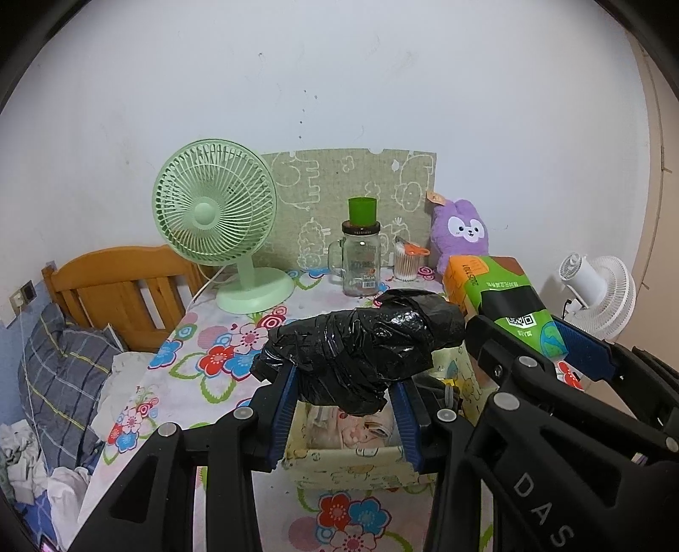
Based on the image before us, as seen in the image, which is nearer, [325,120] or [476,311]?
[476,311]

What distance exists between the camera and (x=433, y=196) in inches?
21.04

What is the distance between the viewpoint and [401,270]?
561 mm

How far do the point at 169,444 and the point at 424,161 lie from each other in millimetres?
617

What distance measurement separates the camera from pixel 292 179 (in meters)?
0.53

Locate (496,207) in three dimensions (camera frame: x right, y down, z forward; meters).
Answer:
(0.393, -0.228, 0.556)

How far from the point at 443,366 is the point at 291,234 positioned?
0.45 metres

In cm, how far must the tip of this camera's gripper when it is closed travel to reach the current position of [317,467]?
8.7

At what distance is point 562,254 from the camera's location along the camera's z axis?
615mm

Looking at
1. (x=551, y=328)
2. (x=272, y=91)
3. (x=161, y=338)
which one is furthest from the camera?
(x=161, y=338)

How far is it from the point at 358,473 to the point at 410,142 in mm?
587

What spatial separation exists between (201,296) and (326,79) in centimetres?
55.7

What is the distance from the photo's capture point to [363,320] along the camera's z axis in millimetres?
96

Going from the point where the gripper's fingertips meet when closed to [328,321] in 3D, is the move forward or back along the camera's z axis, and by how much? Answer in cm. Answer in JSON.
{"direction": "back", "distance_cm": 2.7}

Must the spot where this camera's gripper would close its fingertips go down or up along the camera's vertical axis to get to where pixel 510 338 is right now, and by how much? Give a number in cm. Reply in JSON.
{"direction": "up", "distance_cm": 1.9}

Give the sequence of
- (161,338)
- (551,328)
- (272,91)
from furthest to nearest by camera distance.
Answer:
(161,338) > (272,91) > (551,328)

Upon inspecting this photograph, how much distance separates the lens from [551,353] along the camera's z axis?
95 millimetres

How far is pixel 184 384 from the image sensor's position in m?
0.32

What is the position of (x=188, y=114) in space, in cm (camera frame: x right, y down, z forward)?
(-36.0, -42.7, 41.8)

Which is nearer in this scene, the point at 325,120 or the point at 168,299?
the point at 325,120

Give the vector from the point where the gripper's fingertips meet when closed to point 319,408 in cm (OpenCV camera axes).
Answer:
(-2.1, 7.0, 9.9)

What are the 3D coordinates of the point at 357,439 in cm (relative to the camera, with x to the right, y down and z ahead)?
(1.4, 13.3, 21.8)

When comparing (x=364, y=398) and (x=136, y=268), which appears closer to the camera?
(x=364, y=398)

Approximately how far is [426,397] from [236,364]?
0.34 metres

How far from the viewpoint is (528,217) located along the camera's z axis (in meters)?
0.56

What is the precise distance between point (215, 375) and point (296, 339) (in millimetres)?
302

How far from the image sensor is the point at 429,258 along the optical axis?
2.032 ft
